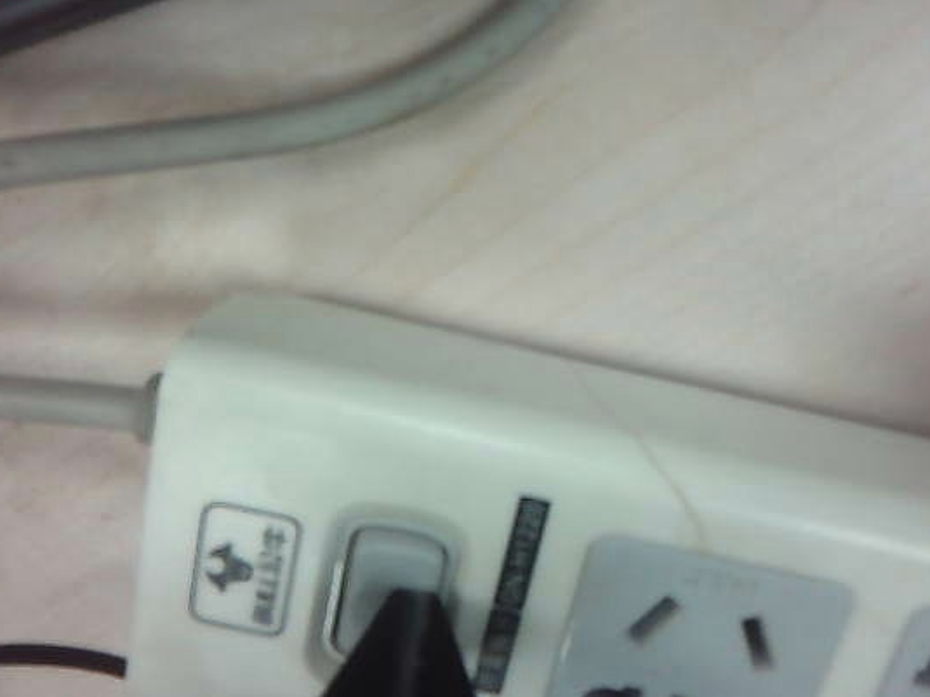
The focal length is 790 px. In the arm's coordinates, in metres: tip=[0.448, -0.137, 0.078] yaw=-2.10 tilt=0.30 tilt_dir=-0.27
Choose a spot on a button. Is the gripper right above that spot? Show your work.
Button: pixel (385, 590)
Going straight down, the gripper lands at: (453, 476)
Offset right in the image ≈ -0.003 m
Offset up in the image ≈ 0.003 m
Image right, in the arm's axes = (cos(yaw), sin(yaw)) = (cos(-2.10), sin(-2.10)) = (-0.505, -0.863)
Image up, in the arm's axes = (-sin(yaw), cos(yaw)) = (0.863, -0.505)
Move = offset right × image right + offset up × image up = -0.003 × (-0.505, -0.863) + 0.003 × (0.863, -0.505) = (0.004, 0.001) m
Goal = tip + move = (0.448, -0.137) + (0.004, 0.001) = (0.452, -0.136) m
Distance to move = √(0.004² + 0.001²) = 0.004 m
Lined up (within 0.02 m)? 0.004 < 0.02, so yes
